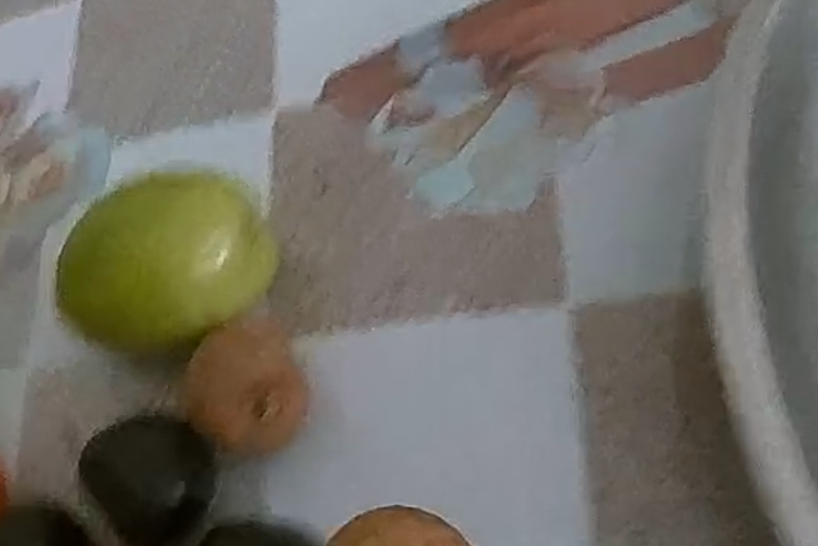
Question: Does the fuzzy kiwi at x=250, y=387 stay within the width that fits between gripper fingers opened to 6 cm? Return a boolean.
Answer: true

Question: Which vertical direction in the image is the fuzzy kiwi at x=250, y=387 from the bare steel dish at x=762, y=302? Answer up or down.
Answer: down

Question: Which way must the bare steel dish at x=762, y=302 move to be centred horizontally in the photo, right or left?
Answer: left

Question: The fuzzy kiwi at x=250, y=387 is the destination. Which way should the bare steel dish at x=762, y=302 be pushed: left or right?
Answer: left

